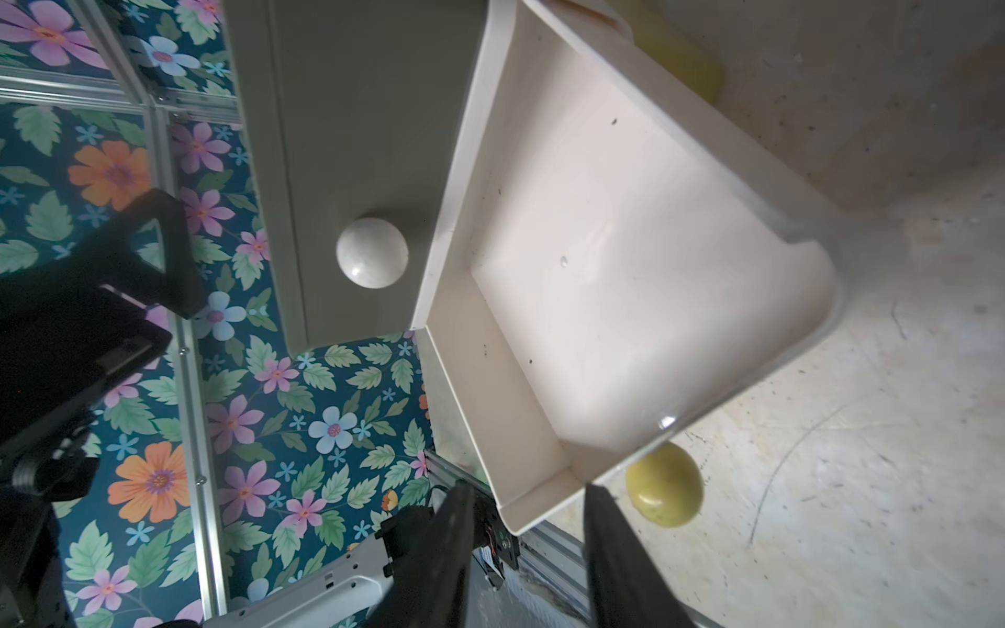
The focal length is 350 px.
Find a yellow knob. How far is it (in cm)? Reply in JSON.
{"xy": [665, 476], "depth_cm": 12.4}
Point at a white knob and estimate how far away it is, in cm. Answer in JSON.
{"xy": [371, 249], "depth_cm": 14.6}
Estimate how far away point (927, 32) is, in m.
0.132
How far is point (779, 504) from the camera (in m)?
0.198
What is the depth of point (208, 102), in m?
0.696
